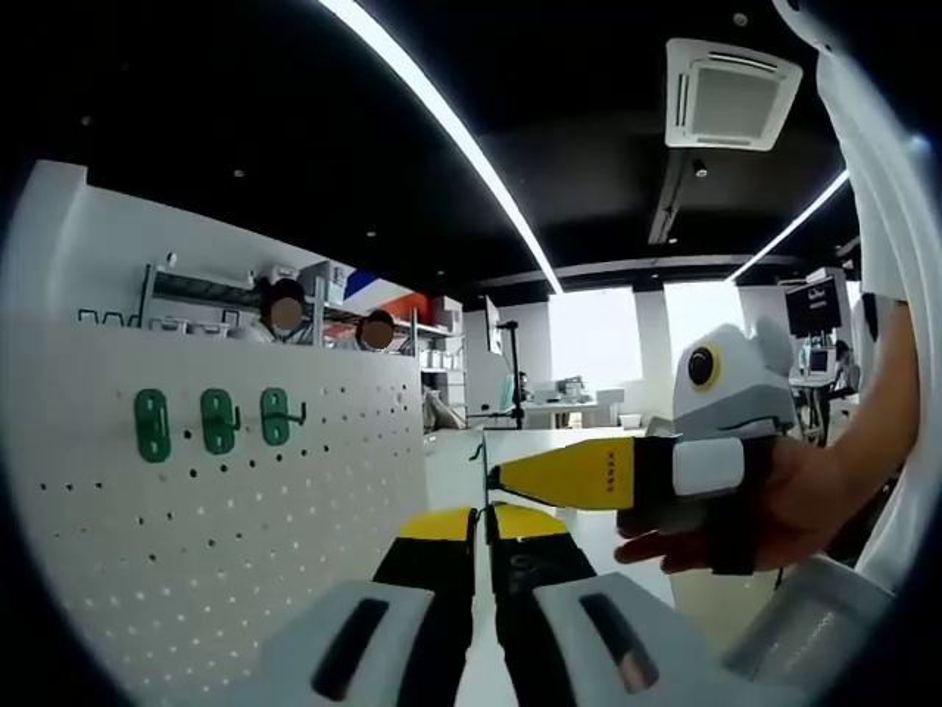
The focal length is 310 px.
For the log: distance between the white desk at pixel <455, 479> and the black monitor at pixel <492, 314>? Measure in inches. roughly 52 inches
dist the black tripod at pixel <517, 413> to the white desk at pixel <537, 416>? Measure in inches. roughly 75 inches
